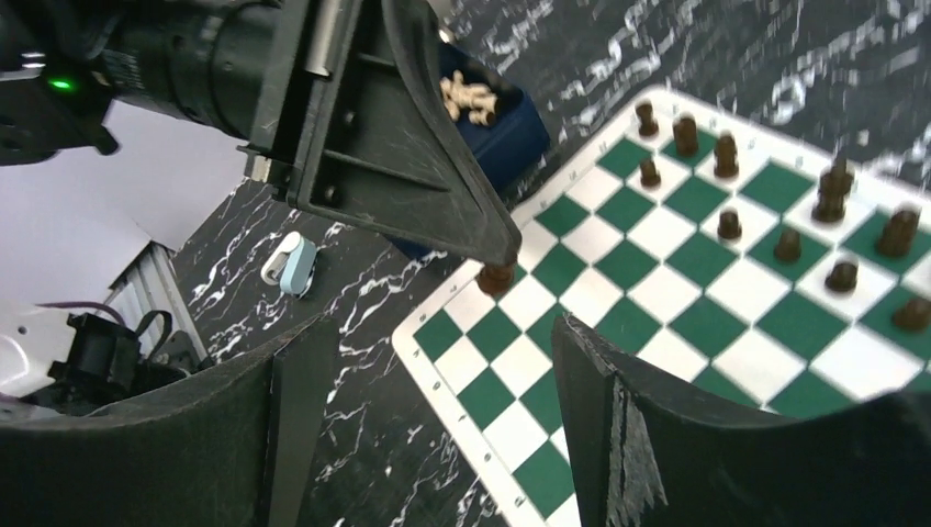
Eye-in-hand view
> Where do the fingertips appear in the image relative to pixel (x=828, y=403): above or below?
above
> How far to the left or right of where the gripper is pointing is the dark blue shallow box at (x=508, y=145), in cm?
right by 5.0 cm
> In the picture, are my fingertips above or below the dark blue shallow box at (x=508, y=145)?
below
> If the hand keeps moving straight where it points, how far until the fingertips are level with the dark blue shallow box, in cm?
roughly 27.8 cm
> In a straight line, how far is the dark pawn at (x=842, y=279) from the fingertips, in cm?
roughly 26.6 cm
